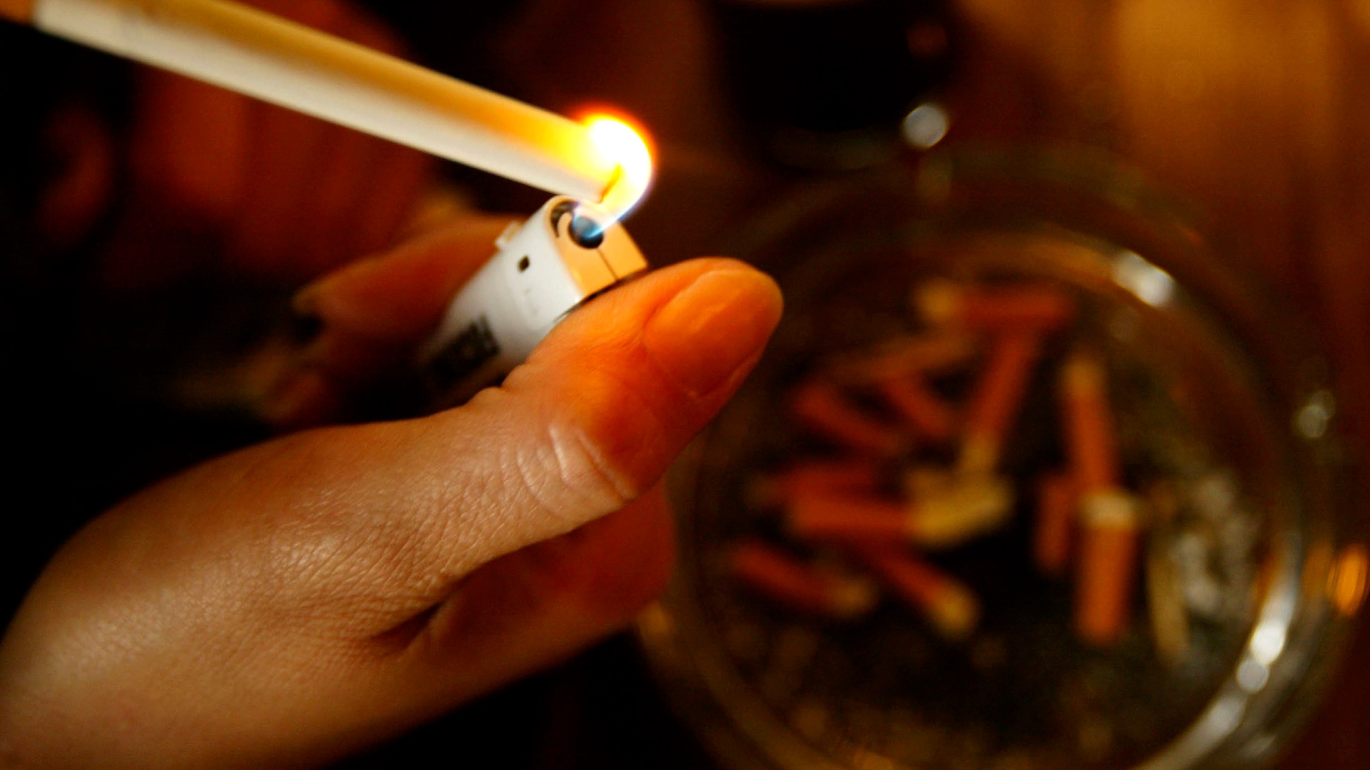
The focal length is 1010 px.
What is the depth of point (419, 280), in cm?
16.5
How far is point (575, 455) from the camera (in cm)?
10.6
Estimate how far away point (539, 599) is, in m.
0.131
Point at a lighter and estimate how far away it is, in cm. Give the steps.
Pixel: (524, 295)
Edges: (425, 385), (611, 218)
Span in pixels = sqrt((611 - 425)^2 + (385 - 218)^2) = 250 px
Physical span ≈ 2.9 cm
Distance = focal length * physical span / span in pixels = 1010 * 2.9 / 250 = 11.7 cm
